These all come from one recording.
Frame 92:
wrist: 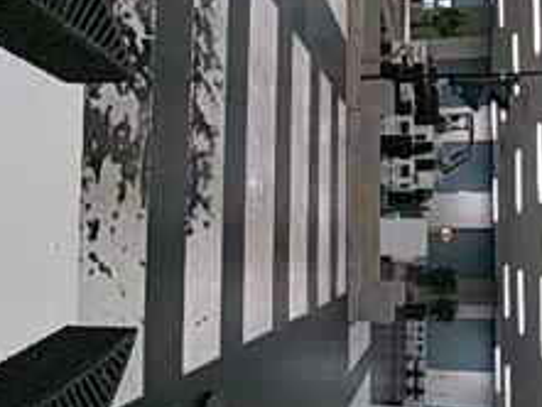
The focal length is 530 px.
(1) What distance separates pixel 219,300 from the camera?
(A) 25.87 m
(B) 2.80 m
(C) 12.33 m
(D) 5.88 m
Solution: (B)
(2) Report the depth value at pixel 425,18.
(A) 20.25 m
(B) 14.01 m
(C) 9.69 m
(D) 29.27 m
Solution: (B)
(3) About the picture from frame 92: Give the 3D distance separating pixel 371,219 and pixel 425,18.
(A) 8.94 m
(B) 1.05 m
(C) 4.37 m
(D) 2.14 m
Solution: (A)
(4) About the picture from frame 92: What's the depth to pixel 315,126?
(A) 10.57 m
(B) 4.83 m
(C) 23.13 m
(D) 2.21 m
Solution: (B)
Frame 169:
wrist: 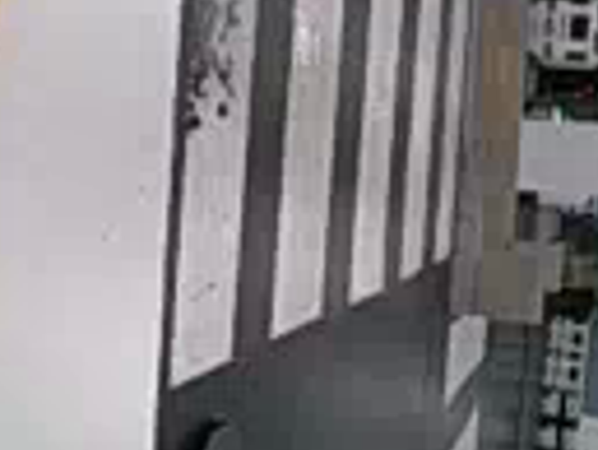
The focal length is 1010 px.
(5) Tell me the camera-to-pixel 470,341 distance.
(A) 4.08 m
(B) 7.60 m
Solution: (B)
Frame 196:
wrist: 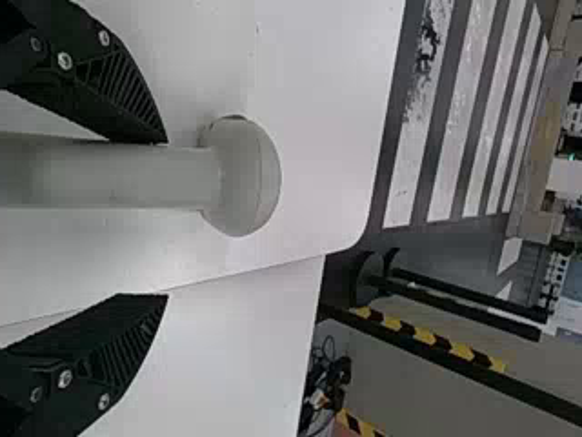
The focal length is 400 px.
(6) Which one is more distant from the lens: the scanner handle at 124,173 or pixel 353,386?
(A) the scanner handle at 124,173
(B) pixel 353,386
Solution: (B)
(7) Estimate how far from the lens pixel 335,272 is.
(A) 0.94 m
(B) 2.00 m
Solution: (B)
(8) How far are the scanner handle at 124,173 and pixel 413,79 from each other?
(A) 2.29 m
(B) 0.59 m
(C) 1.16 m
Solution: (A)
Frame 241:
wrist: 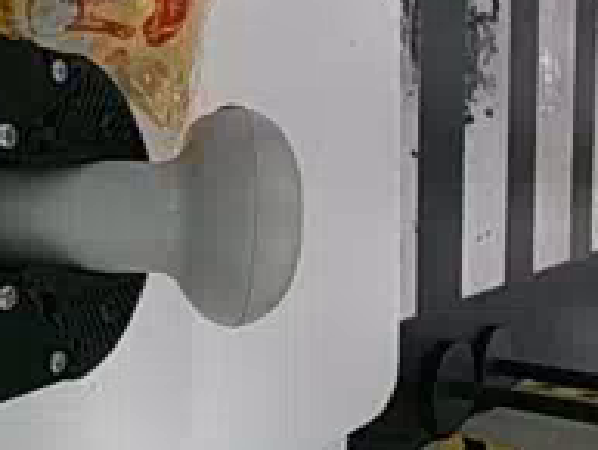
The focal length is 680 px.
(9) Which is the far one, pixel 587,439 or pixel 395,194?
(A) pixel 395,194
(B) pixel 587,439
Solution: (B)
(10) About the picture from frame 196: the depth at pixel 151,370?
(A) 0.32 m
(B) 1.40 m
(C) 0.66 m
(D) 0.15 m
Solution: (A)
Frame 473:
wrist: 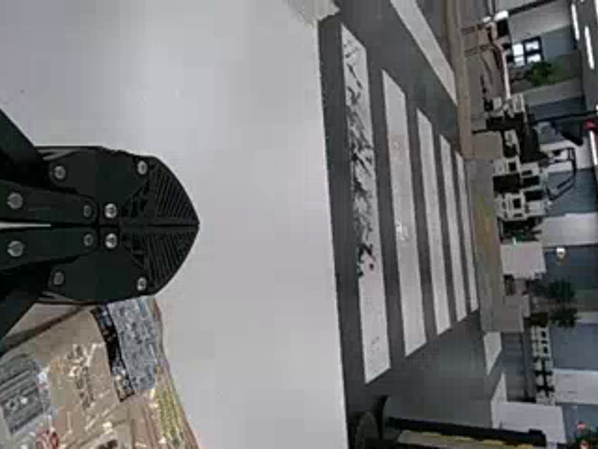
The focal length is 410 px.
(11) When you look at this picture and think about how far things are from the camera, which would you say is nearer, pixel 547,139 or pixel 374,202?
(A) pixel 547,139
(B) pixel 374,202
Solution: (B)
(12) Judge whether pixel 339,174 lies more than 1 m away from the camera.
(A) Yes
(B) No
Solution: (A)
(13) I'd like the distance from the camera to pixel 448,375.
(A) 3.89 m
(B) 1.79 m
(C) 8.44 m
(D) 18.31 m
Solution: (A)
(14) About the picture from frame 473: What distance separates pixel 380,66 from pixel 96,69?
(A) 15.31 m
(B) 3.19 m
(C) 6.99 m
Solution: (B)
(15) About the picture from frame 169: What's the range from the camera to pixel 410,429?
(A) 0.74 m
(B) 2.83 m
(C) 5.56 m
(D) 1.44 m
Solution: (C)
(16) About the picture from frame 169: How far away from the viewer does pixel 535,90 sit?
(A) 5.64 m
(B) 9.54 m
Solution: (B)
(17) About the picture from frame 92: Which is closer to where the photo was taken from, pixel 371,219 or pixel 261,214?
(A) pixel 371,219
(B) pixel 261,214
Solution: (B)
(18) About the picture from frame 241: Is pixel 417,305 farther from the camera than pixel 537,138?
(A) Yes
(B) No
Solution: (B)
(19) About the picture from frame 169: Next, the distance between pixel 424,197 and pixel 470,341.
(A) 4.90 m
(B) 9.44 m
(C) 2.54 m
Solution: (C)
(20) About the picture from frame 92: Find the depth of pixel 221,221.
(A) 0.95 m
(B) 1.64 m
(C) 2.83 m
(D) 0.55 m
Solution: (C)
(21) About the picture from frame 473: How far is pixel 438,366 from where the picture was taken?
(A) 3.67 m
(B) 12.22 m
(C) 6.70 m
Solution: (A)
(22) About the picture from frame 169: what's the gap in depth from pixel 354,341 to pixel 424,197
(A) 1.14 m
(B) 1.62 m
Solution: (A)
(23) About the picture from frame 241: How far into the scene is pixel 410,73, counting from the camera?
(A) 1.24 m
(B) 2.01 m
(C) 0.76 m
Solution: (B)
